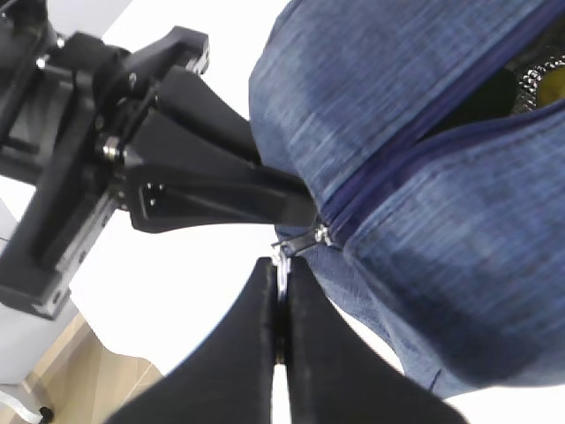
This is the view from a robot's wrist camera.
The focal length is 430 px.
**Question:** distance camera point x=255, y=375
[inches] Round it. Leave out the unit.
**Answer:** 3

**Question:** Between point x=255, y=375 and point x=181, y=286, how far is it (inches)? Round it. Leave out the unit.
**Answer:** 14

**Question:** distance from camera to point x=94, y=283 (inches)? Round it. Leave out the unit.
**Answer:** 18

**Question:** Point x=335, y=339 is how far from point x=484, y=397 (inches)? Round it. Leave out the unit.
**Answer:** 9

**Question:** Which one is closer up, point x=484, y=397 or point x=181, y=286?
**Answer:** point x=484, y=397

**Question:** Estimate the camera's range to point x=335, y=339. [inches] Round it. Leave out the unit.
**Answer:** 3

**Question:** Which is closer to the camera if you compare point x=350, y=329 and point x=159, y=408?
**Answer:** point x=159, y=408

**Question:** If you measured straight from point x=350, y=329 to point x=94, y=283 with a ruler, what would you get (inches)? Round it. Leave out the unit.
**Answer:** 17

